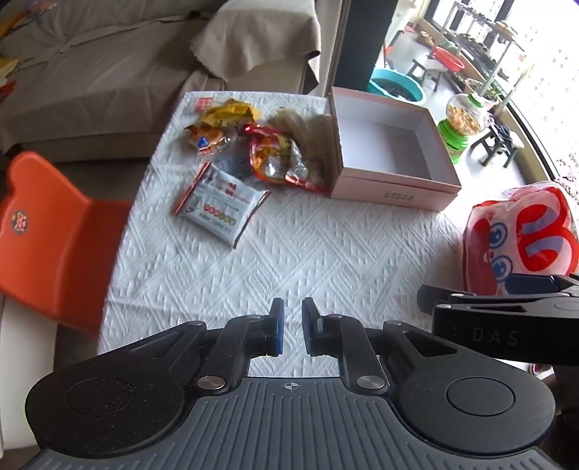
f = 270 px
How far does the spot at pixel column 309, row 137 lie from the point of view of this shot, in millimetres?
Roughly 443 mm.
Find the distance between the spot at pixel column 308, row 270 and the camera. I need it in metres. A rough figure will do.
It's 0.34 m away.
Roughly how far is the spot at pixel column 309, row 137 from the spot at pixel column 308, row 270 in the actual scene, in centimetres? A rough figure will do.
Just about 24 cm.
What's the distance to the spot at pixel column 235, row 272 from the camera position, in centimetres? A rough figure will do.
About 33 cm.
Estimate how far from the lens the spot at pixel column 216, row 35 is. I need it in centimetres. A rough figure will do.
The spot at pixel column 216, row 35 sits about 53 cm away.
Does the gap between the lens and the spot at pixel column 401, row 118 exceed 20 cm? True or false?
True
